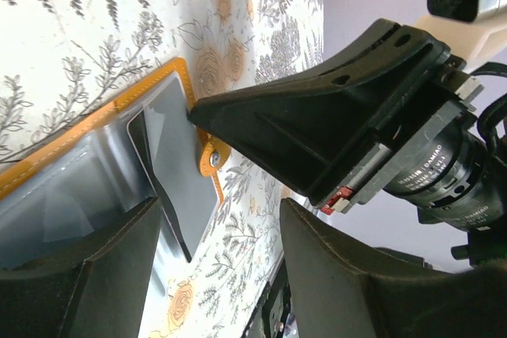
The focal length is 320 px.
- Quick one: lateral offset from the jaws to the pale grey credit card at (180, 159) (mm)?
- left 22 mm
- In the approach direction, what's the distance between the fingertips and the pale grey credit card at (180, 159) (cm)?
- 3.1 cm
